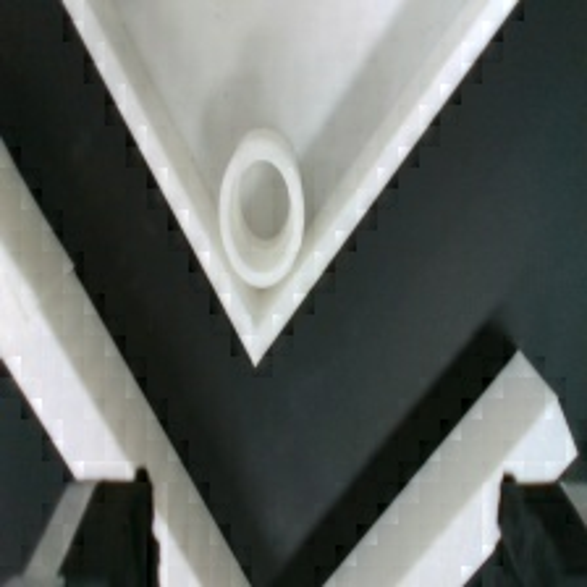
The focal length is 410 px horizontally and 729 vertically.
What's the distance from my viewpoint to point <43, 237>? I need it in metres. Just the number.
0.178

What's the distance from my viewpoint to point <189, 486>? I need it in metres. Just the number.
0.201

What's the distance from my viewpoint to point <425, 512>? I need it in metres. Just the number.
0.194

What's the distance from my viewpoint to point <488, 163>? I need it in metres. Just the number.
0.185

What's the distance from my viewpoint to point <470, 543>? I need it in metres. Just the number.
0.188

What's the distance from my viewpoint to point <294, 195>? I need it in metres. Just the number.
0.153

